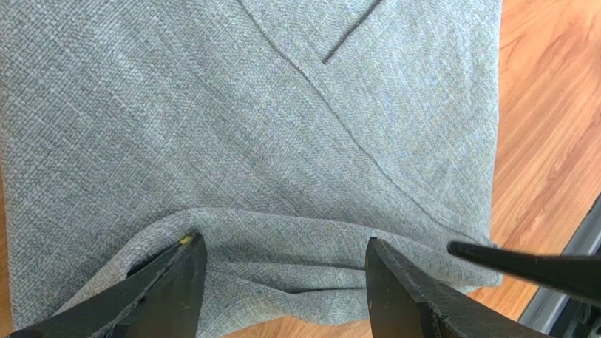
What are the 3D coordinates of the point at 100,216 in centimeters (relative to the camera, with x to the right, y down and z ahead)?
(-5.7, 1.3, 13.4)

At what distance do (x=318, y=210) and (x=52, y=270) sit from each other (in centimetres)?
10.0

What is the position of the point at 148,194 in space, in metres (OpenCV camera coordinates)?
(-0.046, 0.008, 0.143)

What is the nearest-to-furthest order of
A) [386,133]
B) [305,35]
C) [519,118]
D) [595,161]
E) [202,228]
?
[202,228]
[305,35]
[386,133]
[519,118]
[595,161]

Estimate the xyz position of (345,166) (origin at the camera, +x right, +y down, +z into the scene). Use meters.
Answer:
(0.018, -0.001, 0.199)

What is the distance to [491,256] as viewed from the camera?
17.3 cm

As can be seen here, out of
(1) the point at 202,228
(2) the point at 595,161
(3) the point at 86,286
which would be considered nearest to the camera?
(3) the point at 86,286

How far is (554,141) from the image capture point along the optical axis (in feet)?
1.190

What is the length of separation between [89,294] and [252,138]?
0.236ft

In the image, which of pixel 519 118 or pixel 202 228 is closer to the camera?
pixel 202 228

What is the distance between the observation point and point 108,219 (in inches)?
5.31

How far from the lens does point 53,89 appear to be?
0.122m

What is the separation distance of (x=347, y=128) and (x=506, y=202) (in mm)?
170

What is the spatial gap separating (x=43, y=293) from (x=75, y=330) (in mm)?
58

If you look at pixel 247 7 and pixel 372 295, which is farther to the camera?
pixel 247 7

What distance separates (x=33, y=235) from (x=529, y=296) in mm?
345

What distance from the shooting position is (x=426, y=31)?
0.743ft

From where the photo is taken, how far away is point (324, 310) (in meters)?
0.187

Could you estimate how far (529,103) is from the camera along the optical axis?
12.83 inches

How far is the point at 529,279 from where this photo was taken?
0.537 ft

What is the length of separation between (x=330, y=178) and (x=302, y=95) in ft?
0.117

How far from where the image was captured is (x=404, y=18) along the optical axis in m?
0.215

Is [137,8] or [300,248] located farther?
[300,248]
